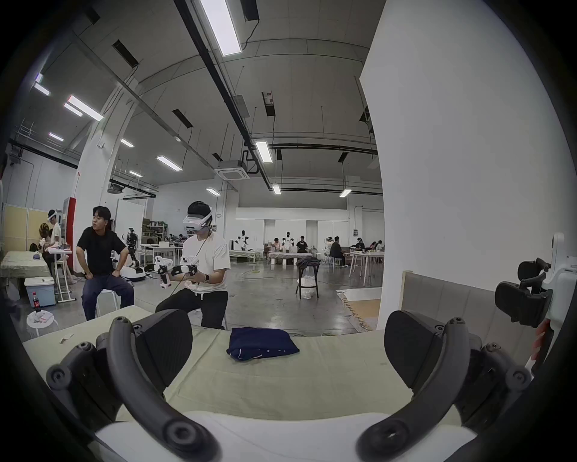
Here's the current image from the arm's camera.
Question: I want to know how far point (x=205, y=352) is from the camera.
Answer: roughly 0.63 meters

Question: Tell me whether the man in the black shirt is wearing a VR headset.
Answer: No, the man in the black shirt isn't wearing a headset.

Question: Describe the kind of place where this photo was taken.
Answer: It was taken in a large, high-ceilinged indoor workspace with several tables and people.

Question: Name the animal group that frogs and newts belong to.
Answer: Frogs and newts are amphibians.

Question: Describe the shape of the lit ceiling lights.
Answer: Long, thin rectangles

